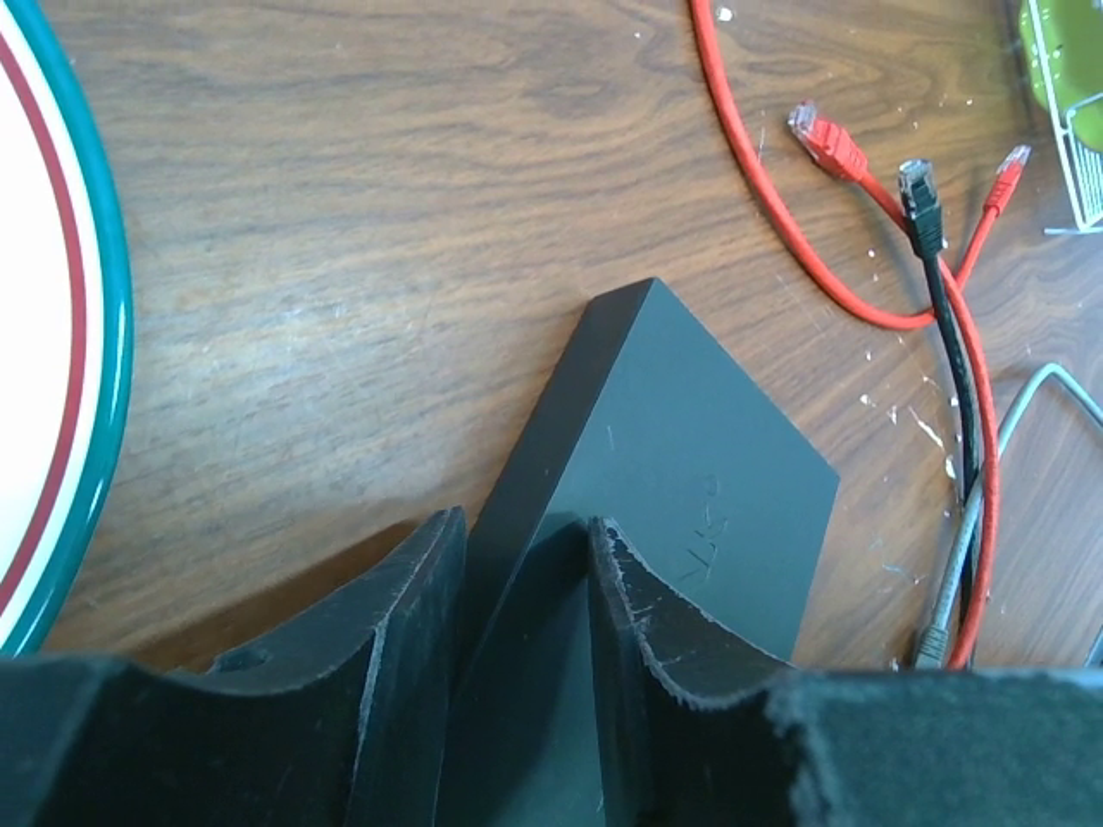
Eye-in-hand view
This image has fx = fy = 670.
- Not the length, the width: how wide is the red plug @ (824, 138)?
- 1.8 cm
